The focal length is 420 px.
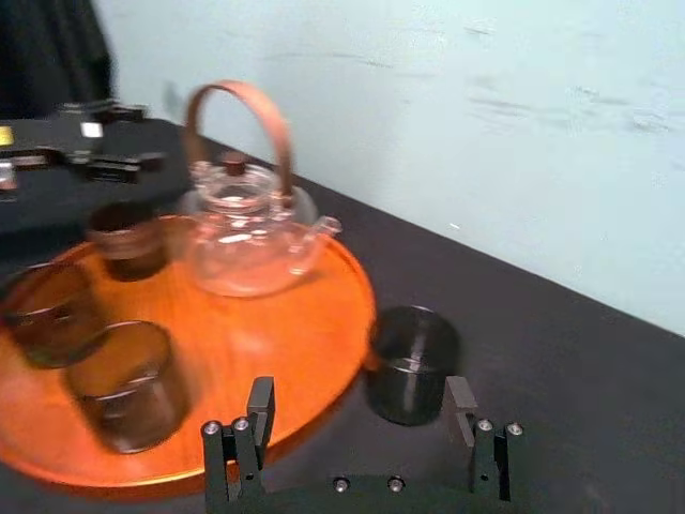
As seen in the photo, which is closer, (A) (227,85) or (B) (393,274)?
(A) (227,85)

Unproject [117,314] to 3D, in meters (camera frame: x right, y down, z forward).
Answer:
(-0.212, 0.047, 0.389)

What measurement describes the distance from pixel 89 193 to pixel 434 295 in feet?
1.677

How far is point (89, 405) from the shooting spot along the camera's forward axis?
242 mm

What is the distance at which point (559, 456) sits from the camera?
0.930 feet

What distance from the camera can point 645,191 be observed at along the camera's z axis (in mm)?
366

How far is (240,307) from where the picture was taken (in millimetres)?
400

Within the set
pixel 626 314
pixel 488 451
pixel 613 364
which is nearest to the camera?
pixel 488 451

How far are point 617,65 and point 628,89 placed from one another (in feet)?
0.071

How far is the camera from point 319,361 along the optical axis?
0.347 meters

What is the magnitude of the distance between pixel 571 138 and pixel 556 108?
3.1 centimetres

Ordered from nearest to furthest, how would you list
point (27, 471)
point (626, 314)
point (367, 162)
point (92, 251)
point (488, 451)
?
point (488, 451)
point (27, 471)
point (626, 314)
point (92, 251)
point (367, 162)

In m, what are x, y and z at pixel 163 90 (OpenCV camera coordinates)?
(-0.380, -0.362, 0.875)

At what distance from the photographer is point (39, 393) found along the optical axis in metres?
0.313

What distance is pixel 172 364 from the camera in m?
0.271

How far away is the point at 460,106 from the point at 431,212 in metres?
0.134

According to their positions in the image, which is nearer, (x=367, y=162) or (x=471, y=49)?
(x=471, y=49)

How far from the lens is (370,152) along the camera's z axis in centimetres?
56.0

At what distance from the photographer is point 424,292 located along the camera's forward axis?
428 mm

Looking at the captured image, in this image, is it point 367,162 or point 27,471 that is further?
point 367,162

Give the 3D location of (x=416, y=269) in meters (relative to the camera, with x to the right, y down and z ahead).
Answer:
(0.079, 0.006, 0.462)

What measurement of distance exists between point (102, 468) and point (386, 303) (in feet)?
0.856

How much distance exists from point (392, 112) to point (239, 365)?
0.345m
